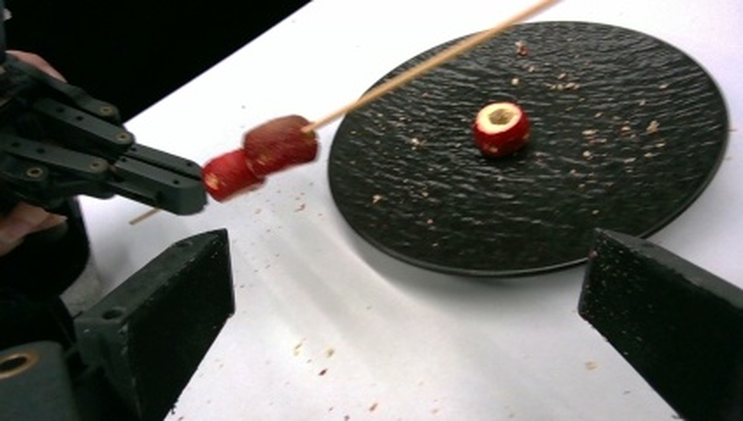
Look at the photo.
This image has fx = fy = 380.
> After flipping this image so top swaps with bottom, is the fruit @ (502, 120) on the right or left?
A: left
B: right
B
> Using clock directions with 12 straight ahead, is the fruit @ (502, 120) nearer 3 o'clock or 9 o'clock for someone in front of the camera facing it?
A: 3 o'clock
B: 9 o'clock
B
